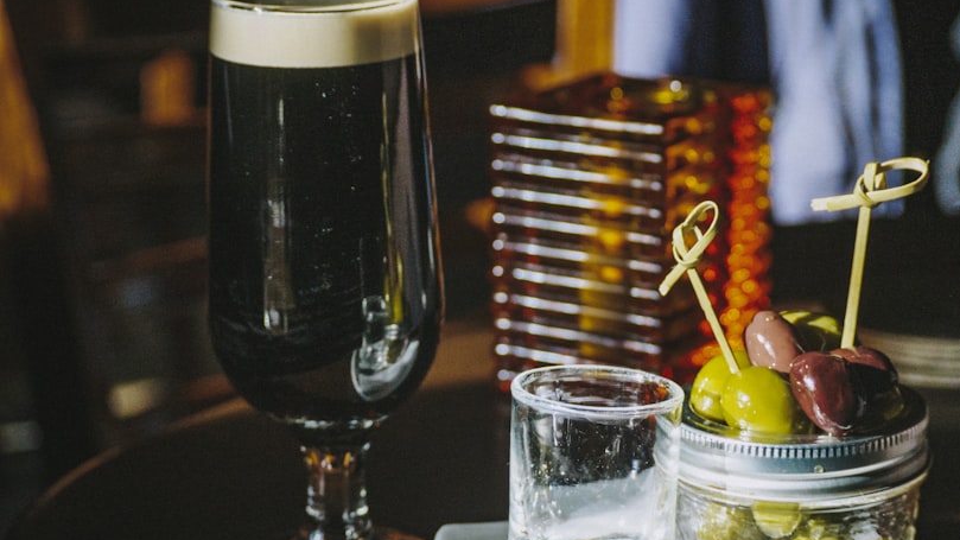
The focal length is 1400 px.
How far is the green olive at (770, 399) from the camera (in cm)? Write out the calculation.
Opposite edges: (722, 415), (804, 415)
Actual size ≈ 2.8 cm
Size in pixels = 804 - 722 = 82 px
Distance from the camera = focal length * actual size / size in pixels = 1400 * 2.8 / 82 = 47.8 cm
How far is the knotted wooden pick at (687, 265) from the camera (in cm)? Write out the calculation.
Opposite edges: (706, 200), (729, 374)
Actual size ≈ 6.2 cm
Size in pixels = sqrt((729 - 706)^2 + (374 - 200)^2) = 176 px
Distance from the camera = focal length * actual size / size in pixels = 1400 * 6.2 / 176 = 49.3 cm
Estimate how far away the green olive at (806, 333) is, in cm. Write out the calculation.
Opposite edges: (784, 320), (837, 321)
Actual size ≈ 2.0 cm
Size in pixels = sqrt((837 - 784)^2 + (321 - 320)^2) = 53 px
Distance from the camera = focal length * actual size / size in pixels = 1400 * 2.0 / 53 = 52.8 cm
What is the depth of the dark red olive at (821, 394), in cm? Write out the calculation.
Opposite edges: (826, 352), (826, 433)
Actual size ≈ 2.8 cm
Size in pixels = 433 - 352 = 81 px
Distance from the camera = focal length * actual size / size in pixels = 1400 * 2.8 / 81 = 48.4 cm
